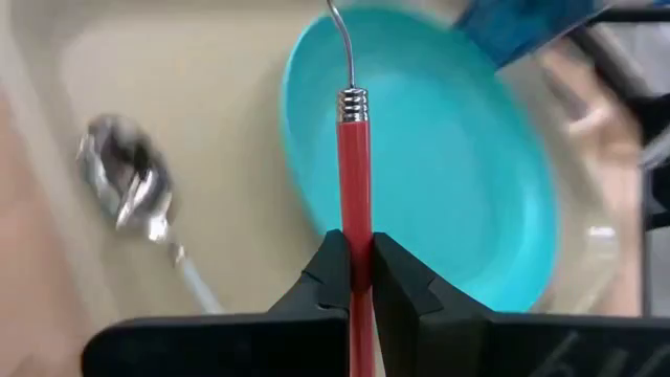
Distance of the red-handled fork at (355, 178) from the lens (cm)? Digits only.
9.5
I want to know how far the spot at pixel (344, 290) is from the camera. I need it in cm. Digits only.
6.9
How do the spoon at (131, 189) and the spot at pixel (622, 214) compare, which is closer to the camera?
spoon at (131, 189)
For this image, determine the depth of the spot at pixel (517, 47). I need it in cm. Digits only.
29.8
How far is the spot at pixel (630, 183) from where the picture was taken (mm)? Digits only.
489
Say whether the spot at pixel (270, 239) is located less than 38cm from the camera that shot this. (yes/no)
yes
